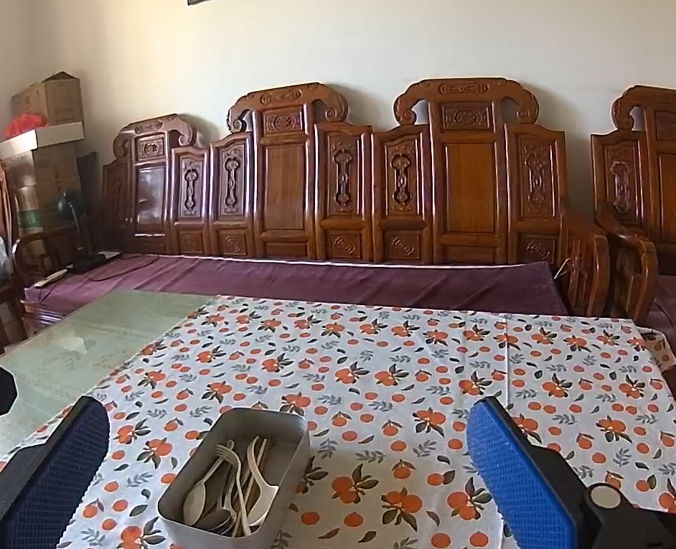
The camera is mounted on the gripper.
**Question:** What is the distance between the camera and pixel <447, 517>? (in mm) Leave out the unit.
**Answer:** 435

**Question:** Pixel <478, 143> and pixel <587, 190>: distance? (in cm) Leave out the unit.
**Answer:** 45.1

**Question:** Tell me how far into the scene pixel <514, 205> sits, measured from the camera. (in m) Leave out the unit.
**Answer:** 1.443

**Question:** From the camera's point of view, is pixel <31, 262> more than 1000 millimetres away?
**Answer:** Yep.

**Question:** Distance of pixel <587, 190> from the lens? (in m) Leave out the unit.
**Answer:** 1.422

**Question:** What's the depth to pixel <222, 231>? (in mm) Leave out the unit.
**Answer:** 1845

